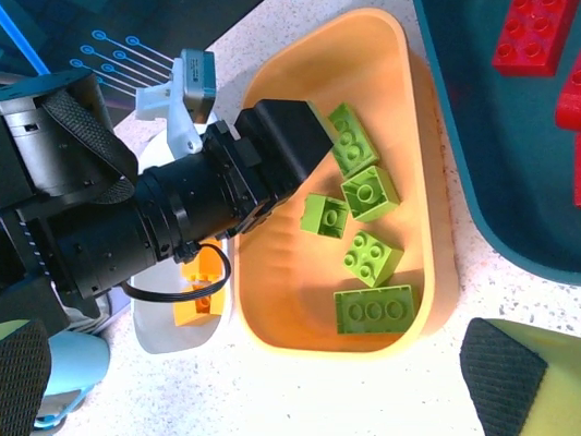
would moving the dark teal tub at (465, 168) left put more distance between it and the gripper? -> No.
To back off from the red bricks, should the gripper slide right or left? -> Left.
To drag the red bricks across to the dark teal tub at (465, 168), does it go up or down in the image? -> Down.
